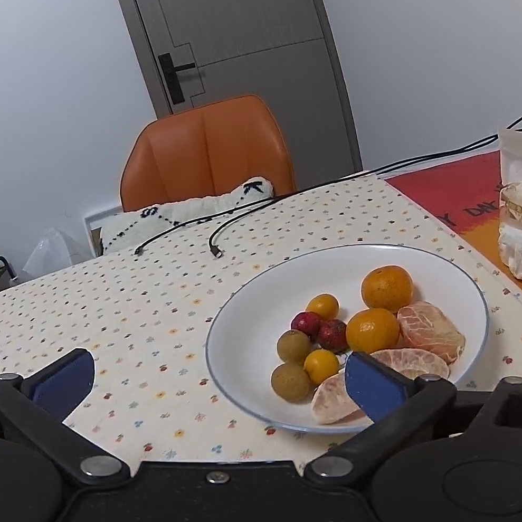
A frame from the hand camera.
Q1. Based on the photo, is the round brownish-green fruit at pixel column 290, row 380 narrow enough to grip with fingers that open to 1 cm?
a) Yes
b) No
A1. b

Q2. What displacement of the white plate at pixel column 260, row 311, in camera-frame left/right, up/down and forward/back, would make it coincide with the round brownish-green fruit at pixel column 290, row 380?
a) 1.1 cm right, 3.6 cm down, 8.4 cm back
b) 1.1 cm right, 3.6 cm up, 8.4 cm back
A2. a

